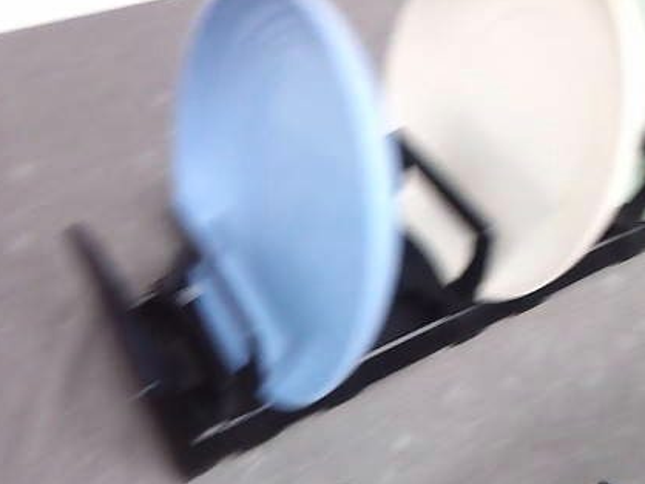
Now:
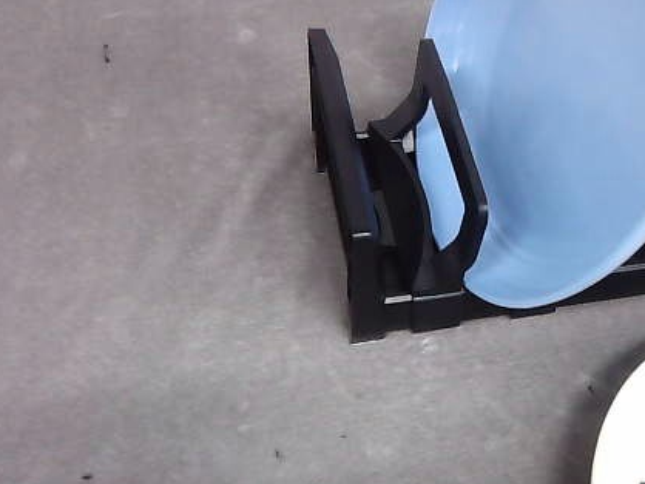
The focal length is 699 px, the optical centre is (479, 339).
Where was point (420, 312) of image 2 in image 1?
[239, 434]
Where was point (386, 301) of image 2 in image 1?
[203, 435]
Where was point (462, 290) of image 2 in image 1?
[268, 402]
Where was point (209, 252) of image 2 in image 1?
[29, 447]
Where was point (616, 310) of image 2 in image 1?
[418, 371]
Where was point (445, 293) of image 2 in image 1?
[250, 411]
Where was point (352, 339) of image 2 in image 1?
[186, 478]
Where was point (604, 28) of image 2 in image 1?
[302, 160]
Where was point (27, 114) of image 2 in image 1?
out of view
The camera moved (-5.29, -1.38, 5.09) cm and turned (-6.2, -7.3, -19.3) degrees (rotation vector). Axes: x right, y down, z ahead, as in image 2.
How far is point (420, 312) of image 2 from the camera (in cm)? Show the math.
In image 1: (239, 434)
Lens distortion: small
Corrected for the turn = (239, 434) rotated by (6.2, 7.3, 19.3) degrees = (329, 290)
Parallax in x = 329 - 420 = -91 px
Pixels from centre = 329 - 479 = -150 px
Depth = (focal length · move right - pixels from centre · move ahead) / parallax = (699 · (-5.29) - (-150) · 5.09) / (-91) = (-3697.71 - (-763.5)) / (-91) = -2934.21 / (-91) = 32.2 cm
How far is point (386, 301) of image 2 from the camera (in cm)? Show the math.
In image 1: (203, 435)
Lens distortion: small
Corrected for the turn = (203, 435) rotated by (6.2, 7.3, 19.3) degrees = (298, 280)
Parallax in x = 298 - 386 = -88 px
Pixels from centre = 298 - 479 = -181 px
Depth = (focal length · move right - pixels from centre · move ahead) / parallax = (699 · (-5.29) - (-181) · 5.09) / (-88) = (-3697.71 - (-921.29)) / (-88) = -2776.42 / (-88) = 31.6 cm
